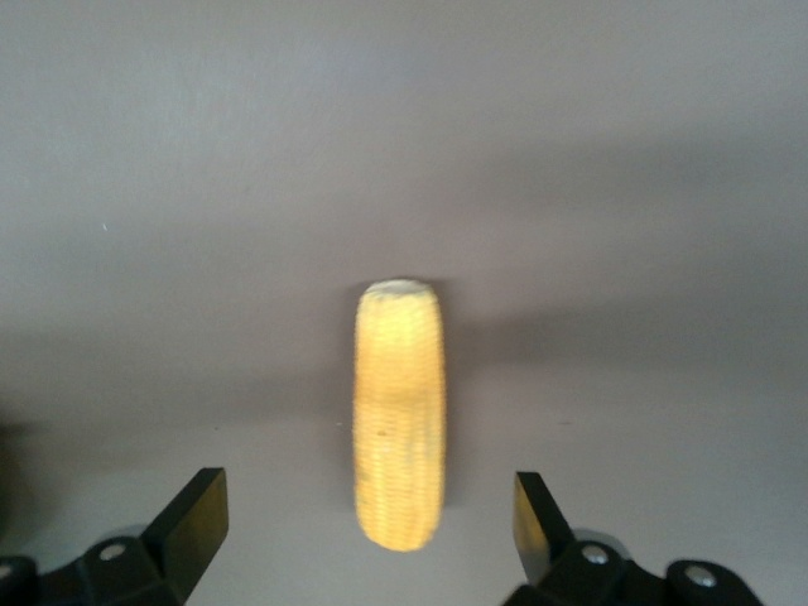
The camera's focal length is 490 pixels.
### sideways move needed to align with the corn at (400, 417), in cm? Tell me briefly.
Close to 0.8 centimeters right.

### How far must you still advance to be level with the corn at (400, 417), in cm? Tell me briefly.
The corn at (400, 417): 8.0 centimeters.

